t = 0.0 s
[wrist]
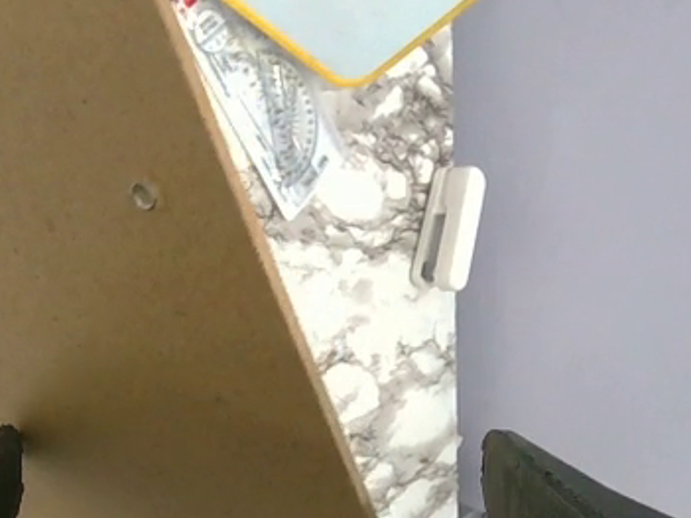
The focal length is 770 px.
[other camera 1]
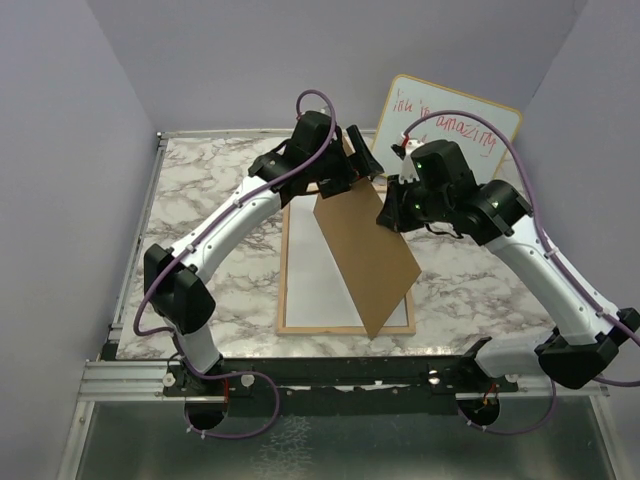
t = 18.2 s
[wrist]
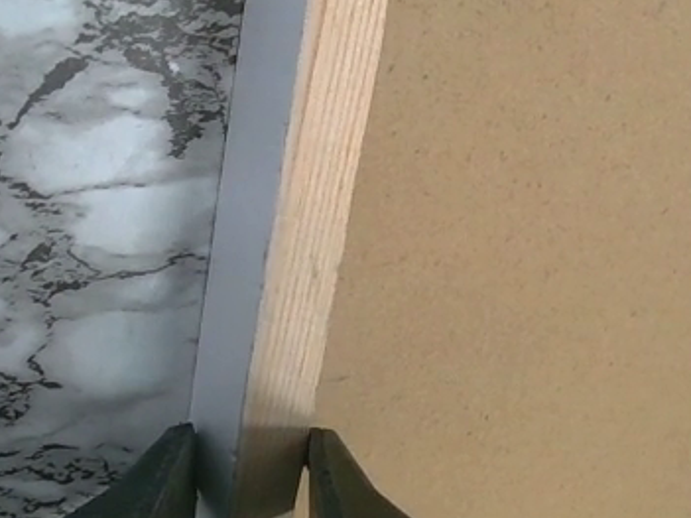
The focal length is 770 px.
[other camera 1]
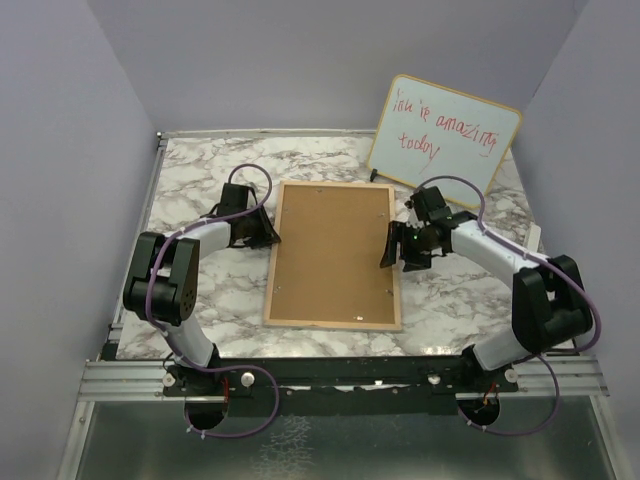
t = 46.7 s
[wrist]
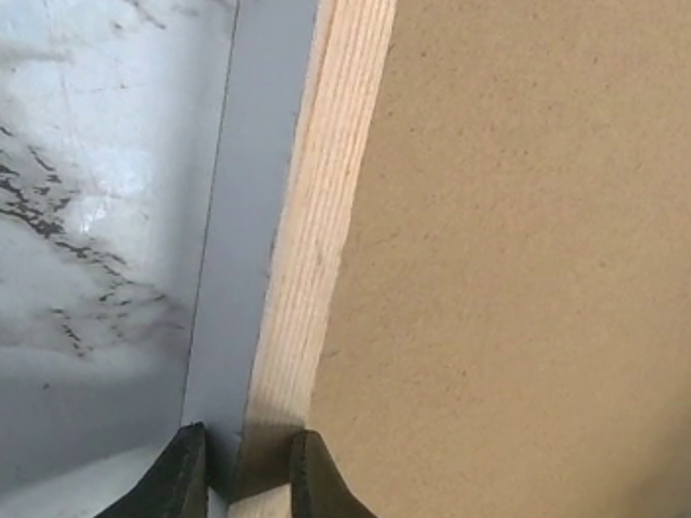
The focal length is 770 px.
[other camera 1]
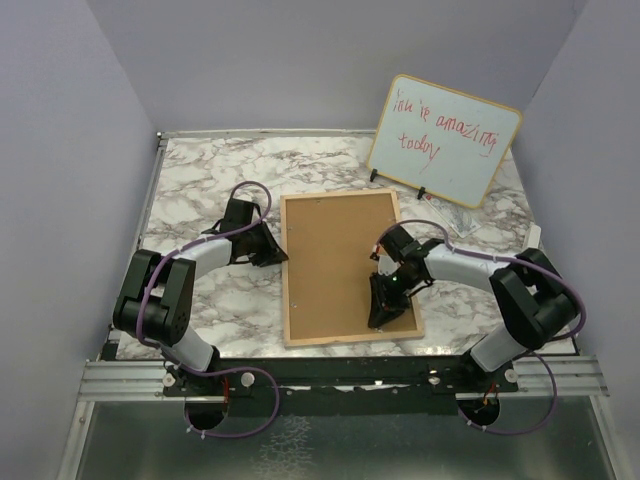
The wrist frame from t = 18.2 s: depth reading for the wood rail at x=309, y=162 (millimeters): 125
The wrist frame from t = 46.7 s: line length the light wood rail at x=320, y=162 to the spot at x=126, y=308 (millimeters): 42
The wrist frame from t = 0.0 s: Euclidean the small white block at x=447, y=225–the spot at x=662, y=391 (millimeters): 222
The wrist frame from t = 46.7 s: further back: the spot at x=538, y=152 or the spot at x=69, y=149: spot at x=538, y=152
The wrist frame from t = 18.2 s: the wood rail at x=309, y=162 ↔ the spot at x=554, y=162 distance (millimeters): 73
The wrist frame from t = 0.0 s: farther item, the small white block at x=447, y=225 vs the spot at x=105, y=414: small white block at x=447, y=225
